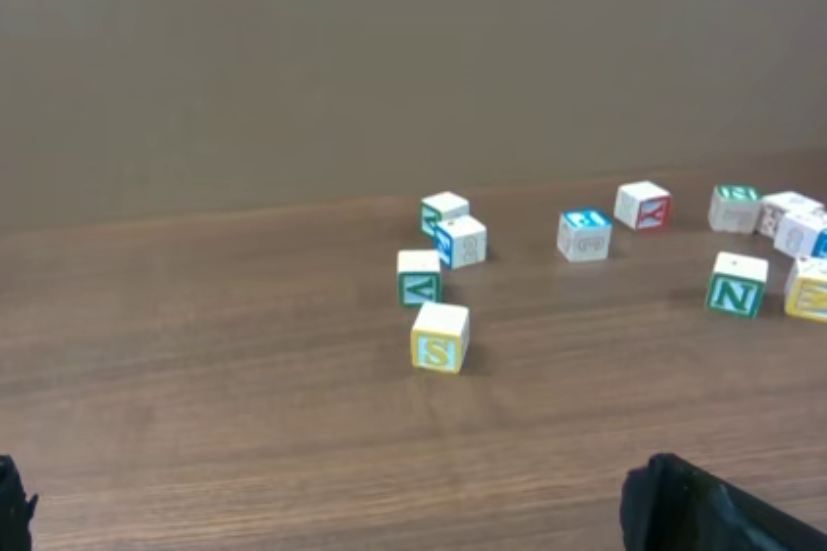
Q: Which way should the yellow cube at 818,282 slide to reach the nearer side edge of the photo, left or right? Return JSON.
A: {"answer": "right"}
Q: Were the yellow cube at 818,282 moved across to the gripper's other side, would it appear left of the gripper in the image? Return JSON.
A: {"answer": "yes"}
Q: Without any mirroring error, which side of the gripper does the cream cube at 440,329 show up on in the camera image, left or right? Return JSON.
A: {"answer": "right"}
Q: Would an arrow drawn from the gripper pointing away from the cream cube at 440,329 aim to the right or left? Return JSON.
A: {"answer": "left"}
